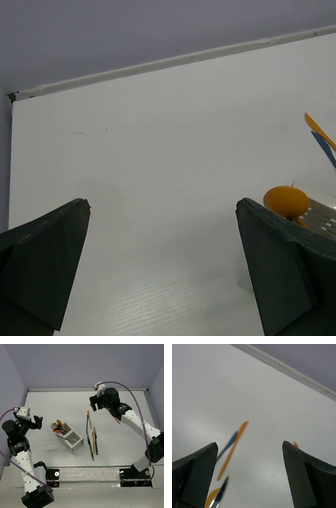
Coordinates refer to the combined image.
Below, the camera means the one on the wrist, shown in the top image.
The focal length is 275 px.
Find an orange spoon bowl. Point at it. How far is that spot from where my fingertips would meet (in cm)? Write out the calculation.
Where the fingertips would meet: at (161, 201), depth ~ 14.9 cm
Orange spoon bowl: at (285, 201), depth ~ 25.5 cm
Forward = object depth - fingertip depth = 25.5 - 14.9 = 10.6 cm
Right of the fingertips ~ 11.2 cm
Down from the fingertips ~ 1.1 cm
Straight-line distance = sqrt(forward**2 + right**2 + down**2) = sqrt(10.6**2 + 11.2**2 + 1.1**2) = 15.5 cm
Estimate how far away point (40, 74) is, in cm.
61.5
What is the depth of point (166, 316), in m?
0.356
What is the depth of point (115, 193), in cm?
45.7
